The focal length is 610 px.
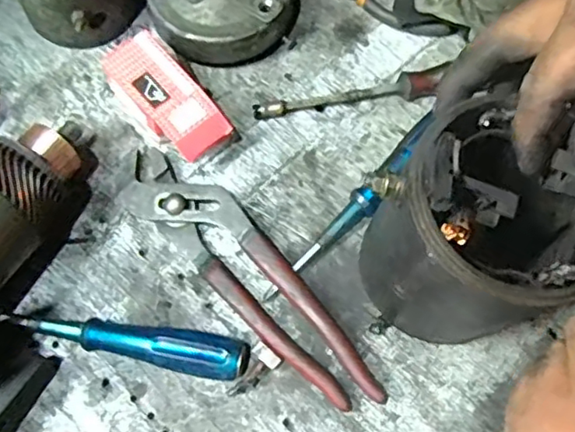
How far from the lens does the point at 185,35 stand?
445mm

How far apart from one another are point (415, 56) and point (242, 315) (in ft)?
0.817

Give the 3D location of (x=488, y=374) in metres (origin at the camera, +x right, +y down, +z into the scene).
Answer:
(0.136, 0.107, 0.416)

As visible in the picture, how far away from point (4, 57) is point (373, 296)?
0.338m

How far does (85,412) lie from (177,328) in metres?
0.079

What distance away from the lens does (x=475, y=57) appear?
31.4 cm

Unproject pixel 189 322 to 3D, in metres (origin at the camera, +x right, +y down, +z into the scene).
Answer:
(-0.067, 0.073, 0.415)

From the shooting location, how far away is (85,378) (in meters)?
0.401

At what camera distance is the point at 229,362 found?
1.264 feet

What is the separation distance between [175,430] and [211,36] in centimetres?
27.5

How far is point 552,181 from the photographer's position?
1.019 ft

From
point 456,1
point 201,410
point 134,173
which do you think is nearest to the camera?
point 201,410

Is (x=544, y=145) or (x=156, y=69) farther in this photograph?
(x=156, y=69)

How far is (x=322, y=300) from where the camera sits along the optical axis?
427 mm

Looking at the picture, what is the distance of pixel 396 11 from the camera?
49.1 centimetres

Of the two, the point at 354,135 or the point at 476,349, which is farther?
the point at 354,135

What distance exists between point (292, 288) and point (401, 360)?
0.291 feet

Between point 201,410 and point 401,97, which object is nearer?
point 201,410

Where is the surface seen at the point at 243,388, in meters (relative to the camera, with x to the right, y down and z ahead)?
(-0.029, 0.114, 0.402)

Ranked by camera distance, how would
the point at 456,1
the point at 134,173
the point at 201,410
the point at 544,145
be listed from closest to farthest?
the point at 544,145
the point at 201,410
the point at 134,173
the point at 456,1

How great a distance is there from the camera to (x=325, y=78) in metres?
0.481

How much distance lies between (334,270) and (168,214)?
0.405ft

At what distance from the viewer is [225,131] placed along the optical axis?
429 millimetres
